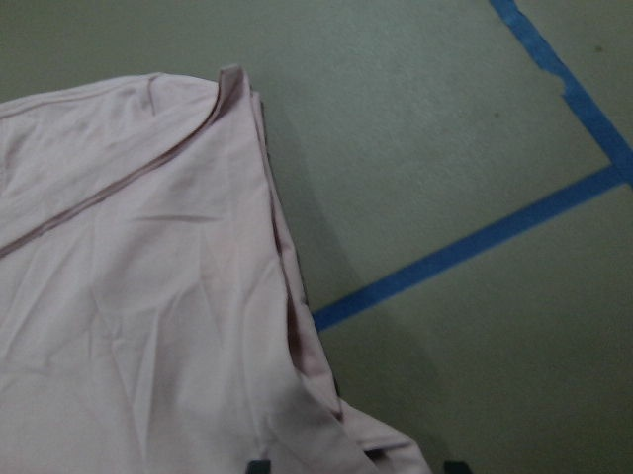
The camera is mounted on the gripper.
Operator: How far do you reckon the surface at 371,320 is from the surface at 133,319, in mm?
Robot: 130
Operator: please estimate depth for the surface at 375,43
I need it in mm.
Robot: 251
Operator: What distance separates the surface at 553,73 from the camera, in mm?
Robot: 219
Operator: Distance of the surface at 231,316 from camera < 100 millimetres?
Robot: No
Operator: What is the depth value of the surface at 361,107, in mm?
Robot: 243
Operator: What is the Euclidean distance between the surface at 231,316 and the surface at 375,43, in mm?
Robot: 166
